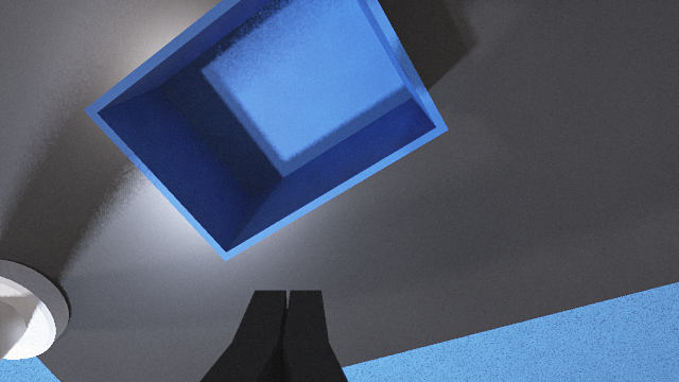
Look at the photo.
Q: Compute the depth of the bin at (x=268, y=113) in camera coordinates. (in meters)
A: Close to 0.254 meters.
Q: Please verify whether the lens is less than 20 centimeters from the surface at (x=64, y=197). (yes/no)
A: No
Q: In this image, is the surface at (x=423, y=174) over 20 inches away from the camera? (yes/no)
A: No
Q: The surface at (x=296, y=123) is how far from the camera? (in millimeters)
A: Somewhere near 257 millimeters.
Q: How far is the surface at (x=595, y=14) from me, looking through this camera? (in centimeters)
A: Its depth is about 23.1 centimeters.
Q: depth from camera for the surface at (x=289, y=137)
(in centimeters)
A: Close to 26.1 centimeters.
